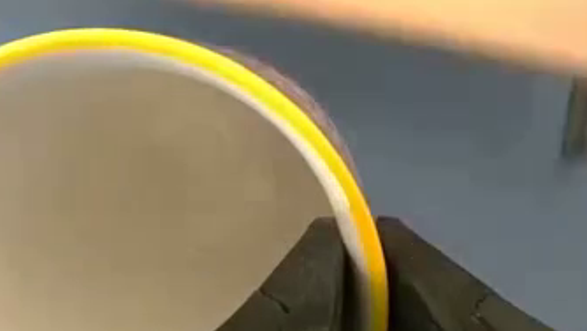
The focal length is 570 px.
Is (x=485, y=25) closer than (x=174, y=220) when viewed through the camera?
No

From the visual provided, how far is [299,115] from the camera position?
0.278 ft

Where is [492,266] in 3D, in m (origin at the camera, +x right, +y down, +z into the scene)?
(0.105, 0.053, 0.299)

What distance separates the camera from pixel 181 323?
13.0 centimetres

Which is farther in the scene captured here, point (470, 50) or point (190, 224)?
point (470, 50)

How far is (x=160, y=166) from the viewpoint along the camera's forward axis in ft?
0.412

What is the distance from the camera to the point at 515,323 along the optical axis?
66 mm

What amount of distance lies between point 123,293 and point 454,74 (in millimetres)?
230

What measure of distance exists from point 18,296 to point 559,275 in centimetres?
26.5

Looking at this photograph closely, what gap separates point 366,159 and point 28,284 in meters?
0.211

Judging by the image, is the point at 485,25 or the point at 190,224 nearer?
the point at 190,224

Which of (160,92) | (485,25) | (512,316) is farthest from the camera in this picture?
(485,25)

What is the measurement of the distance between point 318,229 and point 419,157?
215 mm

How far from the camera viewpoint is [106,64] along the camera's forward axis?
102mm

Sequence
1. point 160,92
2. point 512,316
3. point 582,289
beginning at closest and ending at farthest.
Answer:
point 512,316 → point 160,92 → point 582,289

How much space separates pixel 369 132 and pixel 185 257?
0.634 feet

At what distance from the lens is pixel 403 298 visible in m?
0.079

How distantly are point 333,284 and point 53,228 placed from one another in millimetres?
74

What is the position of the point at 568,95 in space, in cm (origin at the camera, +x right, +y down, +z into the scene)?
(14.7, -3.7, 29.9)

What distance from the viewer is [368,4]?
0.540 ft

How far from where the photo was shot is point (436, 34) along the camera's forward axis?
162 millimetres

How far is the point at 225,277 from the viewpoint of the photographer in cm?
13.1

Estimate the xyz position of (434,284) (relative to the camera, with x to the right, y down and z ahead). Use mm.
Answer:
(19, 16, 77)
